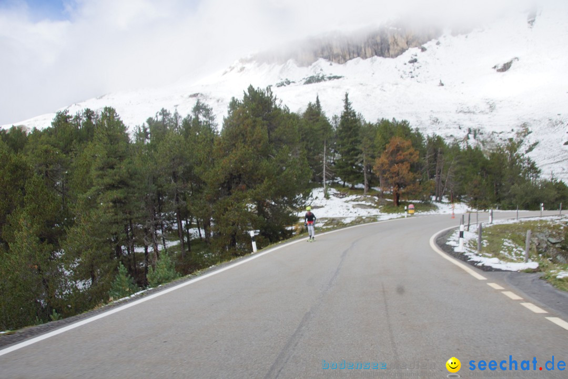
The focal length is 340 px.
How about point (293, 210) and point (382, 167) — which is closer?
point (293, 210)

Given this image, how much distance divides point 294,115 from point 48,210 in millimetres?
40368

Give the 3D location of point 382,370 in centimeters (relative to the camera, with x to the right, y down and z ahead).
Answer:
(86, 158, 296)

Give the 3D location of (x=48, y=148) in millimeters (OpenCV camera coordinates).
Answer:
(-17447, -3054, 25094)

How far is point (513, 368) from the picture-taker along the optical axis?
2.95 m

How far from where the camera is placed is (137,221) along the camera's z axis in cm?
2362

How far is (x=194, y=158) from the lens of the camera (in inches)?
1064

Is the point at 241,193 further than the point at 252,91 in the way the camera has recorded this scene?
No

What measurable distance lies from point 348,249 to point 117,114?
26.1 metres

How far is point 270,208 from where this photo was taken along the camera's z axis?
24188 mm

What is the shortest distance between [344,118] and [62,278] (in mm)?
47026

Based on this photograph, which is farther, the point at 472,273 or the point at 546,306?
the point at 472,273

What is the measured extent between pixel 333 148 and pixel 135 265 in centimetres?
4530

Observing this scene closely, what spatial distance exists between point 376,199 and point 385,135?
13.6 metres

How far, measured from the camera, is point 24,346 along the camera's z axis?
12.8 ft

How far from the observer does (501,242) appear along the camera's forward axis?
17.8 m

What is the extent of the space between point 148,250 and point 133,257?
981 centimetres

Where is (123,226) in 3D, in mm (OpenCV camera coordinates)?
(-9923, 2290, 20953)

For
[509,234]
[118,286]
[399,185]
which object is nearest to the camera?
[118,286]

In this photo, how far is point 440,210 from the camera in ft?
141

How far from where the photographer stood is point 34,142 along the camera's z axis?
29.8 meters

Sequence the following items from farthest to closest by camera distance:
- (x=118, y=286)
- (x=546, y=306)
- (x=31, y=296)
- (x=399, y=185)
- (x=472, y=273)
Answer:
(x=399, y=185), (x=31, y=296), (x=118, y=286), (x=472, y=273), (x=546, y=306)

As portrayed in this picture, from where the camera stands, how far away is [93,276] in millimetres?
19578
